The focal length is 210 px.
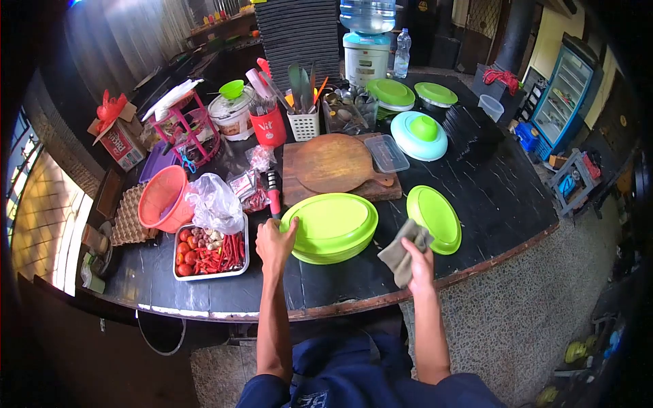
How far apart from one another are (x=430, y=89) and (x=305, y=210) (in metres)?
0.842

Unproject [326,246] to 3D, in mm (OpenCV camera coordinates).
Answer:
(-5, 101, 480)

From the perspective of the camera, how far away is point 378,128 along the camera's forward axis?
0.834m

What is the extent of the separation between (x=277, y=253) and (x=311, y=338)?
273 mm

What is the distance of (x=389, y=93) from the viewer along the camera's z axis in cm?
77.4

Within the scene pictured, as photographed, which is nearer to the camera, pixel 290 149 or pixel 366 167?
pixel 366 167

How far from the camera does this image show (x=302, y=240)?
19.00 inches

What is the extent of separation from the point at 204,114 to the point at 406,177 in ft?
2.785

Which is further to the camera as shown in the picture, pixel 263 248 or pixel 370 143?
pixel 370 143

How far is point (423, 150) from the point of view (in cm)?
68.4

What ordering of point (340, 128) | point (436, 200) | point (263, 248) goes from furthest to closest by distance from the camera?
point (340, 128), point (436, 200), point (263, 248)

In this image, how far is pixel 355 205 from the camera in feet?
1.688

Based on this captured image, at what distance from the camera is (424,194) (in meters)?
0.612

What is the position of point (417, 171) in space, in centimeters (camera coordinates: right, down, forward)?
(32.1, -11.1, 69.9)

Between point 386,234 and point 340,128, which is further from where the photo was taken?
point 340,128

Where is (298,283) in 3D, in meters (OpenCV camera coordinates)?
(-0.081, 0.221, 0.533)

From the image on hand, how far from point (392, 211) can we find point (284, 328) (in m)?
0.453

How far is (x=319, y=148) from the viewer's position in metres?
0.713

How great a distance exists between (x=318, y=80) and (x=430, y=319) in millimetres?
792

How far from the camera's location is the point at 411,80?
1.063 m

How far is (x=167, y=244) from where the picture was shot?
60.0 centimetres

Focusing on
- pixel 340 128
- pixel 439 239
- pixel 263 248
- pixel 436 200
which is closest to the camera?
pixel 263 248

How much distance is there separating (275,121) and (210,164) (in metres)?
0.363
